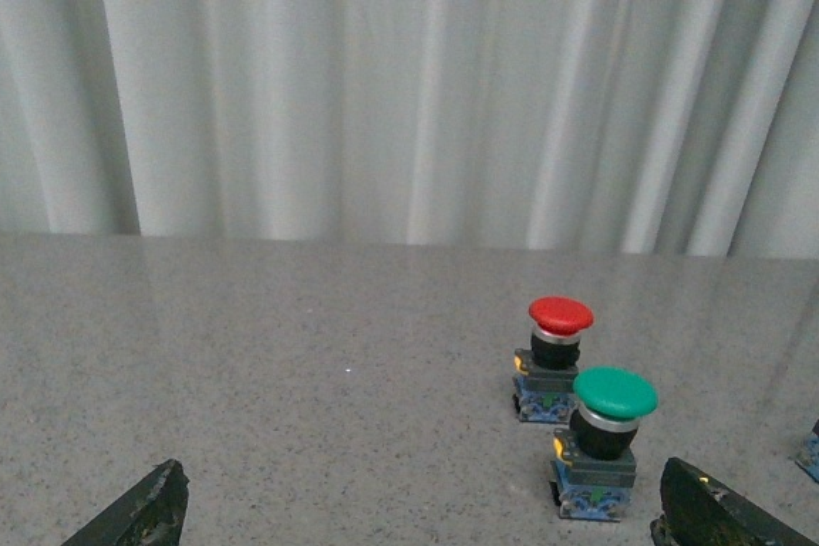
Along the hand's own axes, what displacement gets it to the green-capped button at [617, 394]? 0.111m right, then 0.082m down, then 0.142m forward
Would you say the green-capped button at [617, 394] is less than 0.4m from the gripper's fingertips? yes
